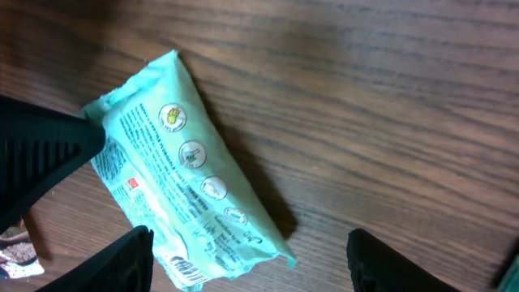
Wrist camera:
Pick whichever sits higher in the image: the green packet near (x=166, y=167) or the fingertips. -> the green packet near (x=166, y=167)
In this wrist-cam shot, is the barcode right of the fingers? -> no
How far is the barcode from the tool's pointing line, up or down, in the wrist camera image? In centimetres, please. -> down: 5.8
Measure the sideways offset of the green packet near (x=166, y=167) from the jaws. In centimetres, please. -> left: 4.4
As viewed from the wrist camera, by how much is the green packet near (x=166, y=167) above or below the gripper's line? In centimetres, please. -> up: 0.8
